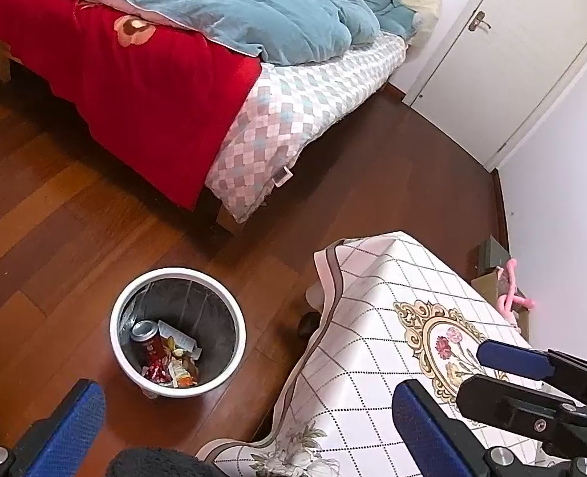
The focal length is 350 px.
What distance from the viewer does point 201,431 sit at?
713 mm

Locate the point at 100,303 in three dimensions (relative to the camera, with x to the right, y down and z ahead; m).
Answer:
(-0.493, 0.159, 0.791)

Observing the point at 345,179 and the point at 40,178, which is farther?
the point at 345,179

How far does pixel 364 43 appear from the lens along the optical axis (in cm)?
149.3

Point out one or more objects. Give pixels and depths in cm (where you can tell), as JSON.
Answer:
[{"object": "red drink can", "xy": [152, 340], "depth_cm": 64.0}, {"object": "white trash bin", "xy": [181, 390], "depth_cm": 51.5}, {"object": "bed", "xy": [186, 63], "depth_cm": 75.6}, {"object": "door", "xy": [512, 35]}, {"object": "checked floral cloth", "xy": [357, 378], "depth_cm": 48.0}]

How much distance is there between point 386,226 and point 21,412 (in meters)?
1.427

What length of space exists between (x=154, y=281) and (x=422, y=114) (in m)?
2.565

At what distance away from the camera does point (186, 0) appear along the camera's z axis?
748mm

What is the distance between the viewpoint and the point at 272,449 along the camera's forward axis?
1.575ft

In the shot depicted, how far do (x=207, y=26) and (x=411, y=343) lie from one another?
0.852 metres

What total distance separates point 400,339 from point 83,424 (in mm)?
547

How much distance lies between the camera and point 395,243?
70.0 cm

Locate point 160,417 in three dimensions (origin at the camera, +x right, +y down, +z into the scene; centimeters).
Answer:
(-30.2, 41.4, 69.3)

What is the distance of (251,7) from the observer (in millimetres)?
783

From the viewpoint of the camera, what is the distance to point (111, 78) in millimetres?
808

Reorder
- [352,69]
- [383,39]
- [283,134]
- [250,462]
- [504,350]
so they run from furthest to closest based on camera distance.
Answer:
[383,39] → [352,69] → [283,134] → [250,462] → [504,350]

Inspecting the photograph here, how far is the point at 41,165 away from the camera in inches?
37.30

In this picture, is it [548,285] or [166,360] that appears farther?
[548,285]
